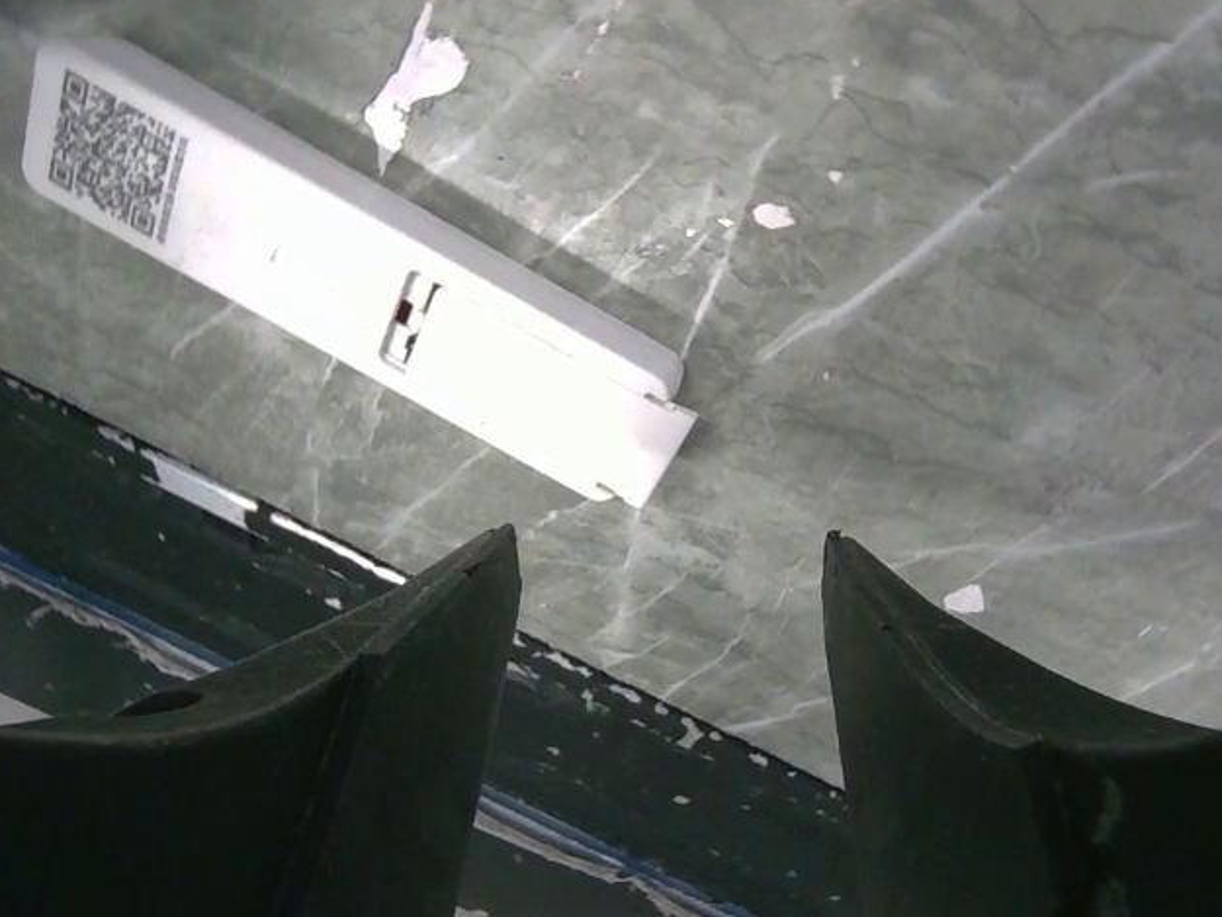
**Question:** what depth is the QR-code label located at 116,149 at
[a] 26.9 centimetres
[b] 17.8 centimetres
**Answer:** [b]

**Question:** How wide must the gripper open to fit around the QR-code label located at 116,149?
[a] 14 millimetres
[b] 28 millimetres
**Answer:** [b]

